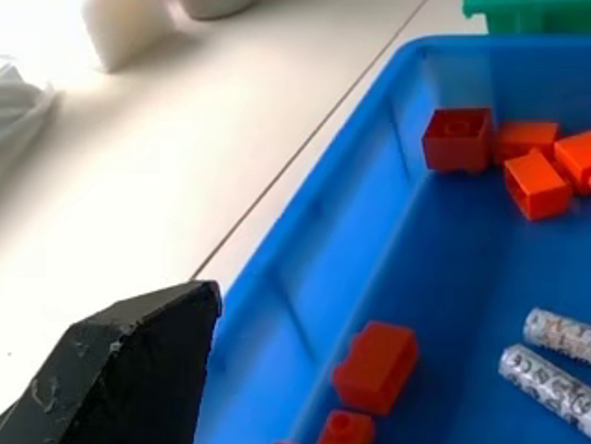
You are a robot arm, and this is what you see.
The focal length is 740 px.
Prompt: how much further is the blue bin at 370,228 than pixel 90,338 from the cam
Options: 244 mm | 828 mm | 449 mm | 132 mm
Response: 244 mm

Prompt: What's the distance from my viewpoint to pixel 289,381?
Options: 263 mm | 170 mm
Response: 263 mm

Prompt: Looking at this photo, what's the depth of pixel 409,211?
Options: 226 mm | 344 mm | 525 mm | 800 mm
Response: 344 mm

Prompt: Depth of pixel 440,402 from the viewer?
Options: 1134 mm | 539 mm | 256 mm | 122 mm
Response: 256 mm

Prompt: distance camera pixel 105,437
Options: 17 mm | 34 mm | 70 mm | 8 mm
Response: 70 mm

